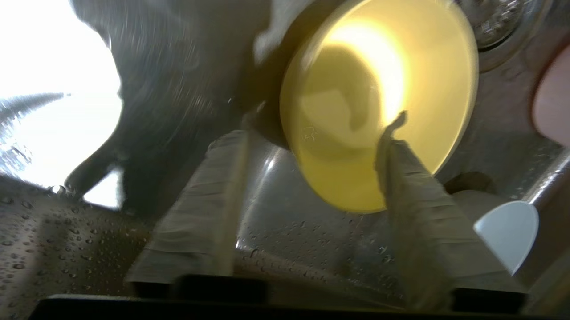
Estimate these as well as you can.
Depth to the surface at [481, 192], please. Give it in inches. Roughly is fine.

~10 in

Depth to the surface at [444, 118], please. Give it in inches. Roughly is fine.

~7 in

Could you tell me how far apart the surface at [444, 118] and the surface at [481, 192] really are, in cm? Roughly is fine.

~13 cm

